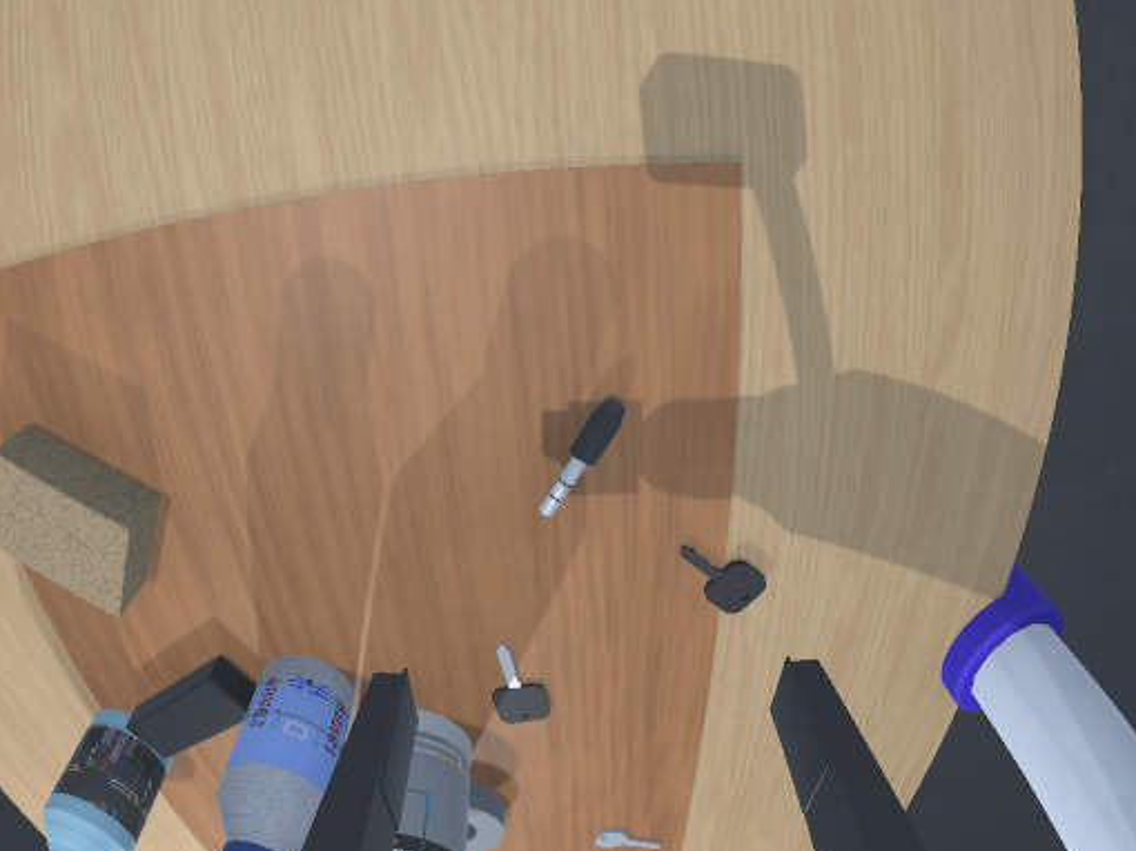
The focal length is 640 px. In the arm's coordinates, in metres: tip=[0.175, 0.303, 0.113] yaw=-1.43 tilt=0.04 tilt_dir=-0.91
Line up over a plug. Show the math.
Plug: at (586, 451)
Where the gripper would land: (558, 421)
Offset right in the picture ≈ 0.010 m
Offset up in the picture ≈ -0.006 m
Picture right, in the arm's axes = (cos(yaw), sin(yaw)) = (cos(-1.43), sin(-1.43)) = (0.140, -0.990)
Picture up, in the arm's axes = (-sin(yaw), cos(yaw)) = (0.990, 0.140)
Move = offset right × picture right + offset up × picture up = 0.010 × (0.140, -0.990) + (-0.006) × (0.990, 0.140) = (-0.005, -0.011) m
Target = tip + move = (0.175, 0.303) + (-0.005, -0.011) = (0.170, 0.292) m
Distance to move = √((-0.005)² + (-0.011)²) = 0.012 m
Lined up before the move (within 0.02 m)? 0.012 < 0.02, so yes
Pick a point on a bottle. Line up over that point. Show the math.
Bottle: at (279, 771)
Where the gripper would land: (558, 421)
Offset right in the picture ≈ -0.125 m
Offset up in the picture ≈ -0.129 m
Picture right, in the arm's axes = (cos(yaw), sin(yaw)) = (cos(-1.43), sin(-1.43)) = (0.140, -0.990)
Picture up, in the arm's axes = (-sin(yaw), cos(yaw)) = (0.990, 0.140)
Move = offset right × picture right + offset up × picture up = -0.125 × (0.140, -0.990) + (-0.129) × (0.990, 0.140) = (-0.145, 0.106) m
Target = tip + move = (0.175, 0.303) + (-0.145, 0.106) = (0.030, 0.409) m
Distance to move = √((-0.145)² + 0.106²) = 0.180 m
Lined up before the move (within 0.02 m)? 0.180 ≥ 0.02, so no
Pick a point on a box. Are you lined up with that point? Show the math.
Box: at (72, 517)
Where the gripper would land: (558, 421)
Offset right in the picture ≈ -0.215 m
Offset up in the picture ≈ -0.024 m
Picture right, in the arm's axes = (cos(yaw), sin(yaw)) = (cos(-1.43), sin(-1.43)) = (0.140, -0.990)
Picture up, in the arm's axes = (-sin(yaw), cos(yaw)) = (0.990, 0.140)
Move = offset right × picture right + offset up × picture up = -0.215 × (0.140, -0.990) + (-0.024) × (0.990, 0.140) = (-0.054, 0.209) m
Target = tip + move = (0.175, 0.303) + (-0.054, 0.209) = (0.121, 0.512) m
Distance to move = √((-0.054)² + 0.209²) = 0.216 m
Lined up (within 0.02 m)? 0.216 ≥ 0.02, so no
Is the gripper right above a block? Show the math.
Block: at (192, 709)
Where the gripper would land: (558, 421)
Offset right in the picture ≈ -0.201 m
Offset up in the picture ≈ -0.155 m
Picture right, in the arm's axes = (cos(yaw), sin(yaw)) = (cos(-1.43), sin(-1.43)) = (0.140, -0.990)
Picture up, in the arm's axes = (-sin(yaw), cos(yaw)) = (0.990, 0.140)
Move = offset right × picture right + offset up × picture up = -0.201 × (0.140, -0.990) + (-0.155) × (0.990, 0.140) = (-0.182, 0.177) m
Target = tip + move = (0.175, 0.303) + (-0.182, 0.177) = (-0.007, 0.480) m
Distance to move = √((-0.182)² + 0.177²) = 0.254 m
Lined up (within 0.02 m)? 0.254 ≥ 0.02, so no
